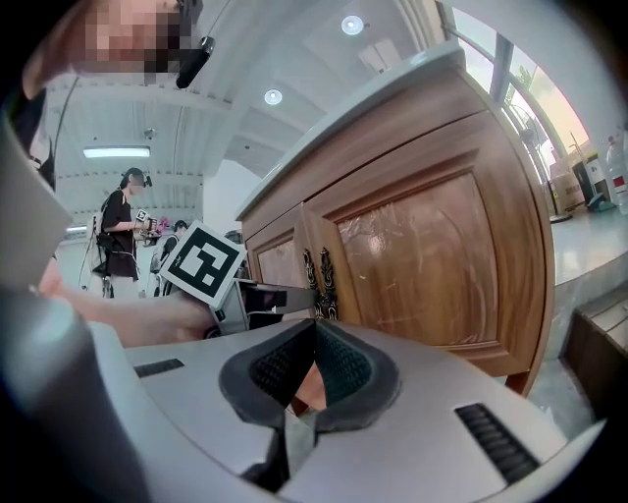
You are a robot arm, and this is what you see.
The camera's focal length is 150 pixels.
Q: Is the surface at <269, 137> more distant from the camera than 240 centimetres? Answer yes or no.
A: Yes.
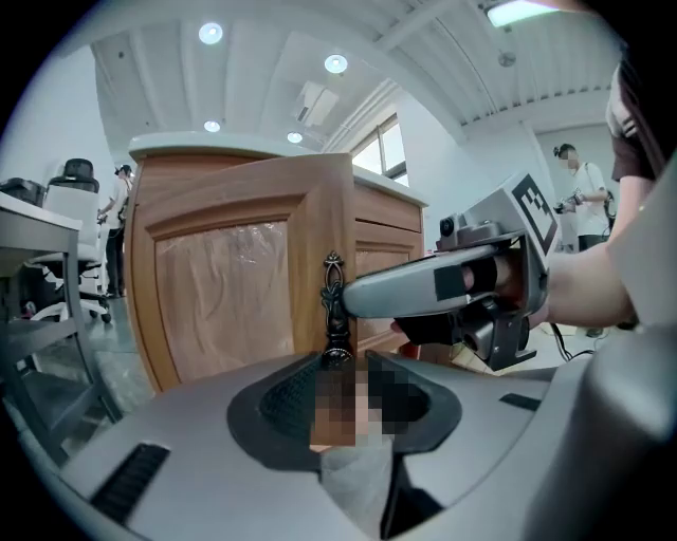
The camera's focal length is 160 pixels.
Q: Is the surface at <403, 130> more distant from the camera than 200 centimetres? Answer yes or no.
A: Yes.
